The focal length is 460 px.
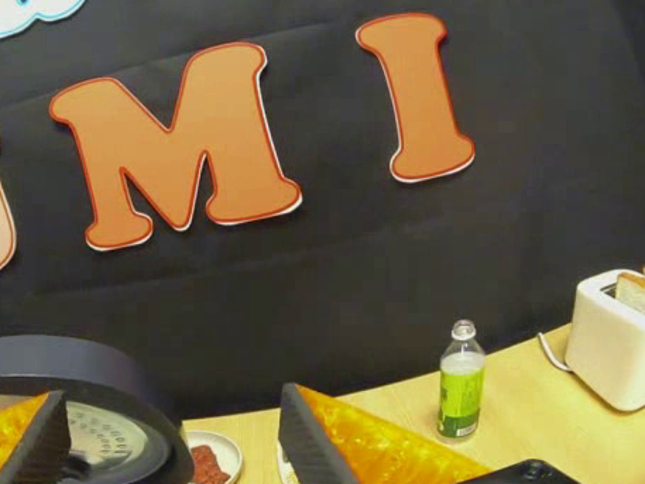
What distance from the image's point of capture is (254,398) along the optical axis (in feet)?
2.63

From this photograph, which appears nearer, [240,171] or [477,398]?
[477,398]

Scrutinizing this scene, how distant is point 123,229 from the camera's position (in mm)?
691

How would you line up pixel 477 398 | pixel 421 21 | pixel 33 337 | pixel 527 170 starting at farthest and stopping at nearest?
pixel 527 170 > pixel 421 21 > pixel 477 398 > pixel 33 337

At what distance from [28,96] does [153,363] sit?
59.8cm

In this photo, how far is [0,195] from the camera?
2.131 feet

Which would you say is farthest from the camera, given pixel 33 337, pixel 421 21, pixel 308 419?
pixel 421 21

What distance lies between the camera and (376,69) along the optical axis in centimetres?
68.4

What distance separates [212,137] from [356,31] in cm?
31.2

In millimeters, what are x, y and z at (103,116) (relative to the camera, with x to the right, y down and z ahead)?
(-343, -232, 635)

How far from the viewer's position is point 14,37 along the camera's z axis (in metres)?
0.58

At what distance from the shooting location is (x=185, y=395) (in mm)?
787

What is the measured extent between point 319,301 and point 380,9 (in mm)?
562

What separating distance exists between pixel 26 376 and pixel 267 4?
26.92 inches

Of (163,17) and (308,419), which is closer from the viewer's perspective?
(308,419)

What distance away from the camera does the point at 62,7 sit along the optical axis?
581mm

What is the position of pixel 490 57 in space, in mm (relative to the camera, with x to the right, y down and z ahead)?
(325, -345, 704)

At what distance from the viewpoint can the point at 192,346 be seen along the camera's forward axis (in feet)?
2.50

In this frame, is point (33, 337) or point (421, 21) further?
point (421, 21)

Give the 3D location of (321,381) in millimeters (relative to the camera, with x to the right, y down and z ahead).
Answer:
(12, 290, 807)

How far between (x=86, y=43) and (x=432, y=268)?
2.406 feet

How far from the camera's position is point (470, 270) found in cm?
79.0

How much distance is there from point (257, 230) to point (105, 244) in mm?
261
